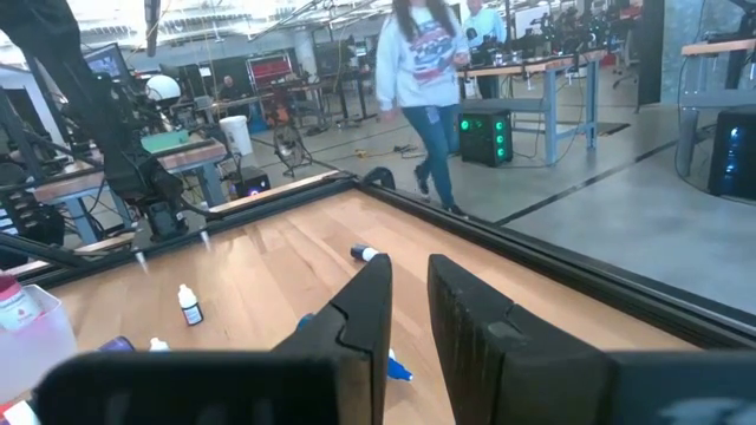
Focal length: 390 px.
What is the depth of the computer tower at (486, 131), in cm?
343.3
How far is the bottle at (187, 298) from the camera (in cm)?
45.7
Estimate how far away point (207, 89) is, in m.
4.042
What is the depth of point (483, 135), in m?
3.410
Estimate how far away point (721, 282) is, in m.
1.569
